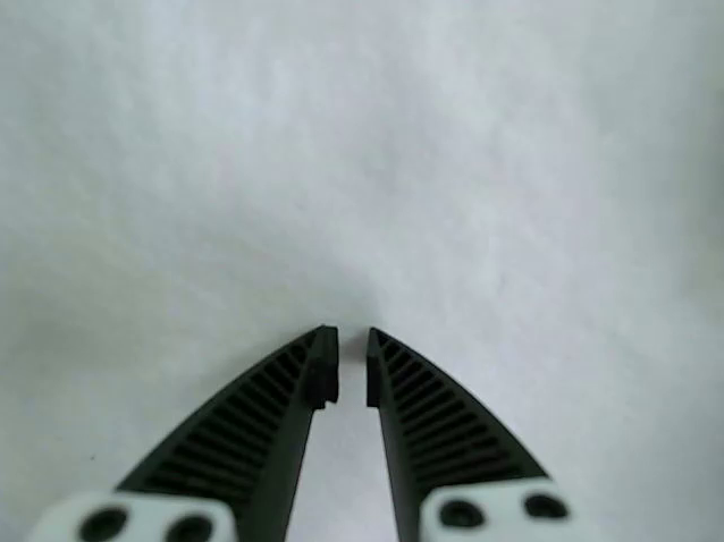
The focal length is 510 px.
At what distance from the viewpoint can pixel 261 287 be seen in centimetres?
12.3

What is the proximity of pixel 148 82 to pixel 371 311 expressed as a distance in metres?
0.072

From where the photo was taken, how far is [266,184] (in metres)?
0.117

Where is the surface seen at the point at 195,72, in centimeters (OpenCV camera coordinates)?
(-3.6, -4.3, 11.2)

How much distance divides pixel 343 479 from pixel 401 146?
3.41 inches

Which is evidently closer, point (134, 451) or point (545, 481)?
point (545, 481)

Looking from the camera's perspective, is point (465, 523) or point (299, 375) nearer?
point (465, 523)

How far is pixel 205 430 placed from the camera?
0.305 ft

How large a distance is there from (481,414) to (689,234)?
0.067 m

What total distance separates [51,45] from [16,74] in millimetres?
11

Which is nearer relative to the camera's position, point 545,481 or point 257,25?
point 545,481

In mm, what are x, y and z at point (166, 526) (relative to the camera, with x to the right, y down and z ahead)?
(-27, 35, 70)

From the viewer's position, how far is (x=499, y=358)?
126 millimetres

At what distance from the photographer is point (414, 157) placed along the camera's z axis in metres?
0.115

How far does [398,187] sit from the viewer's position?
4.58 inches

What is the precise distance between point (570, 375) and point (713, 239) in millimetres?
45

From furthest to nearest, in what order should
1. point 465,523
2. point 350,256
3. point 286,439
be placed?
point 350,256
point 286,439
point 465,523

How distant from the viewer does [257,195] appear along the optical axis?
11.8cm

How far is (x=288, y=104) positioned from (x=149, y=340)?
2.64 inches

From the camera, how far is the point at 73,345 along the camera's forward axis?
12.9 cm

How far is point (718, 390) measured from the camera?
125mm

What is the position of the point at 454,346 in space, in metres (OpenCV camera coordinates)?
(0.023, 0.018, 0.125)

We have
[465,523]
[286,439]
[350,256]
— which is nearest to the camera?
[465,523]
